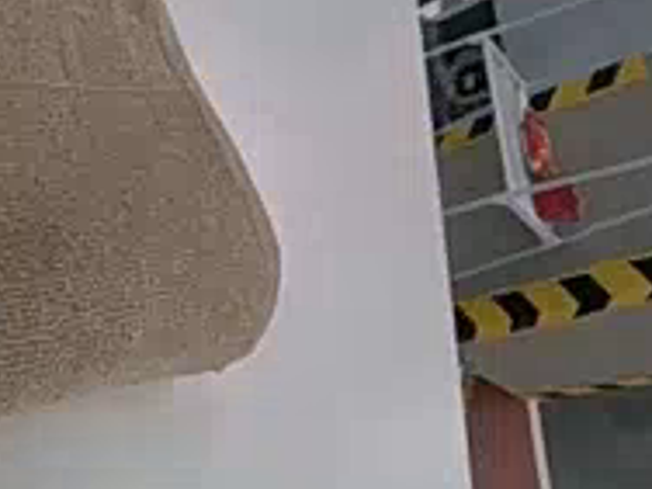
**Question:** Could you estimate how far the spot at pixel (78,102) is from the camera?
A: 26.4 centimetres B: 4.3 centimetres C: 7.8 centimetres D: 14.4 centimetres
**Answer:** A

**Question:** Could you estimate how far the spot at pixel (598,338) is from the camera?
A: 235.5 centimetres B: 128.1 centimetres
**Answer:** A

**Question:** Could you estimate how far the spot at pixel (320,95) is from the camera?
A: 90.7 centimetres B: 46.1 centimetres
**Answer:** B

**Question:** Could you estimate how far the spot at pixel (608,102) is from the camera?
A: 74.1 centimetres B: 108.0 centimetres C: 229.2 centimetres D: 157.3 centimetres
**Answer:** C

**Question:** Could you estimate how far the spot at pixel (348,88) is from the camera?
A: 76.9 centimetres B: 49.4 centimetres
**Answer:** B

